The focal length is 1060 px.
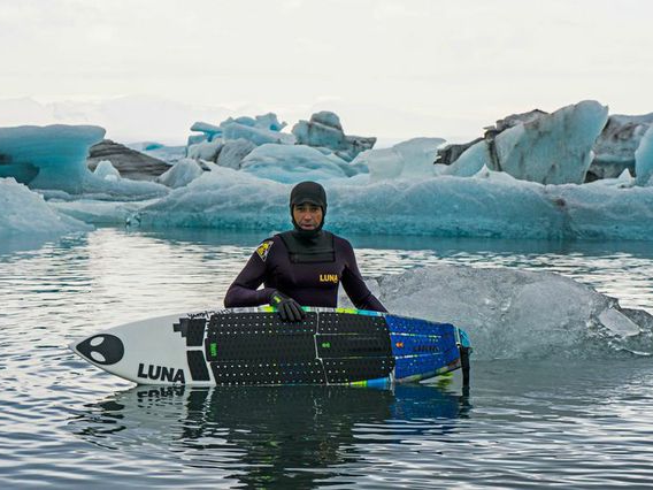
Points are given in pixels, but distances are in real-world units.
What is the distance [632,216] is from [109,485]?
1037 inches

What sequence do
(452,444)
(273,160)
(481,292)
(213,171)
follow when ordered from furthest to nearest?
(273,160), (213,171), (481,292), (452,444)

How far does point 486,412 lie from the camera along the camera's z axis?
748 cm

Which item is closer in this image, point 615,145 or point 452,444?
point 452,444

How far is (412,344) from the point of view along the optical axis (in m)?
8.51

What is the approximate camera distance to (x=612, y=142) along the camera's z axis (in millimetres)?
57987

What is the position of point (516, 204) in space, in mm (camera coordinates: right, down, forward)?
(5440, -1167, 30495)

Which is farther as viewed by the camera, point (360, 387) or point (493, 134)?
point (493, 134)

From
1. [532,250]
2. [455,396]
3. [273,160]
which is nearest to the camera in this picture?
[455,396]

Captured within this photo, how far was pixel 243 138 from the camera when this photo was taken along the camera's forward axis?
2579 inches

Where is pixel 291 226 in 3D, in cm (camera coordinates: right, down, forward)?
(-111, -60, 3364)

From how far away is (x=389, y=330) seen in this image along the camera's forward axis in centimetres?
846

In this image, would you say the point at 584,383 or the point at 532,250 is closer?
the point at 584,383

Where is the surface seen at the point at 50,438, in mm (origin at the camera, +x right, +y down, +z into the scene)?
(-1695, 1188, 6502)

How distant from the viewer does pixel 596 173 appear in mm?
56471

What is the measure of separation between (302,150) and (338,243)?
46056mm

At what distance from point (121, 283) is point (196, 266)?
146 inches

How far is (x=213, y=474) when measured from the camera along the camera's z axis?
5711 mm

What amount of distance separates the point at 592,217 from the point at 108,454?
84.7ft

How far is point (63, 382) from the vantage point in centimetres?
845

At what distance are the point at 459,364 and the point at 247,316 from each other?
1.81m

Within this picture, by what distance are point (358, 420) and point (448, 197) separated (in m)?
23.9

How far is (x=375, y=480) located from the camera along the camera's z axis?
561cm
